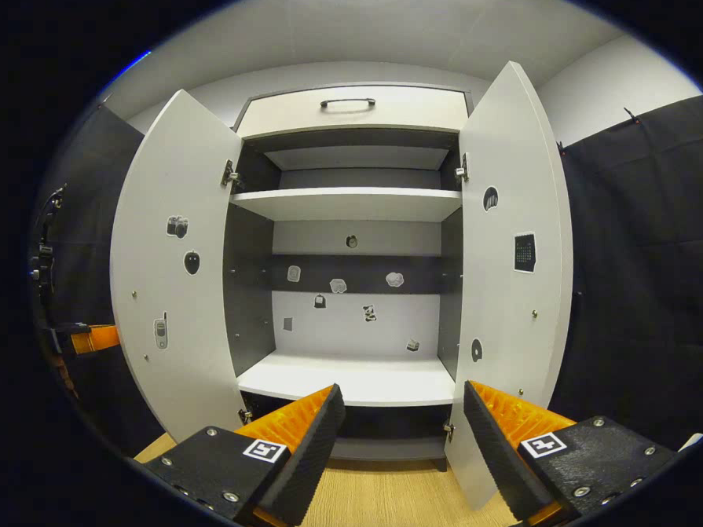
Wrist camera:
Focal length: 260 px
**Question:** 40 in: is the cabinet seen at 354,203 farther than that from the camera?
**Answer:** no

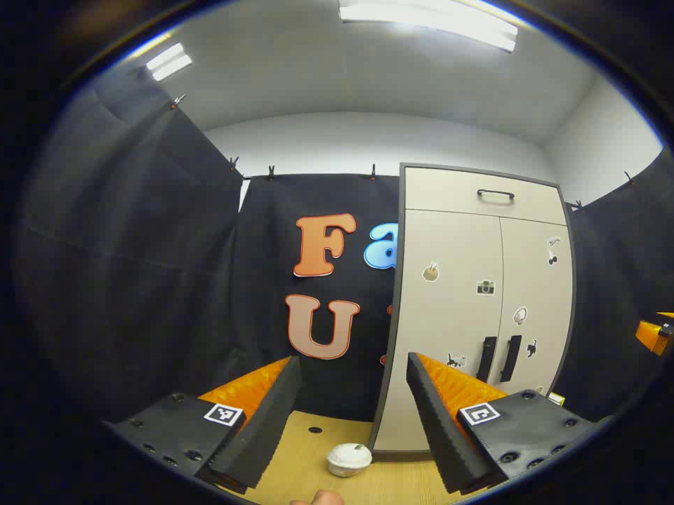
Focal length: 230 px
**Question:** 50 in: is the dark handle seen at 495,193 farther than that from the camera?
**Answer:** no

